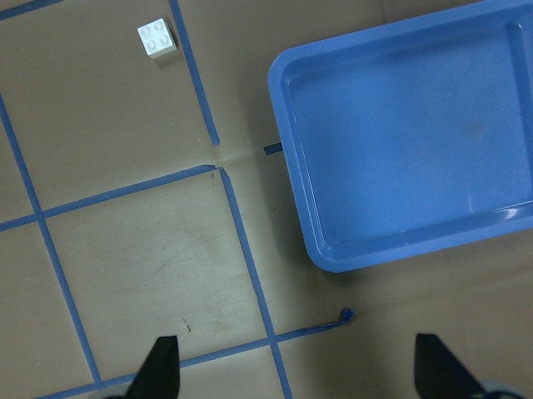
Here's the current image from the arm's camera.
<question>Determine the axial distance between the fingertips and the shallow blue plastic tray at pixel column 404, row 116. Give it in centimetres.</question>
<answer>Still 32.7 centimetres.</answer>
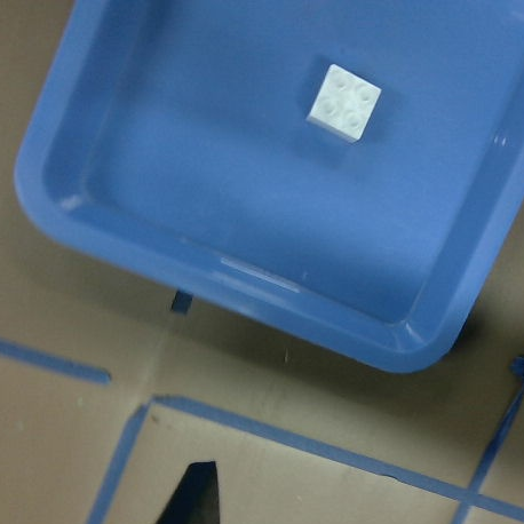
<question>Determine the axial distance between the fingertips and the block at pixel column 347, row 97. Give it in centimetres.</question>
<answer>Still 16.2 centimetres.</answer>
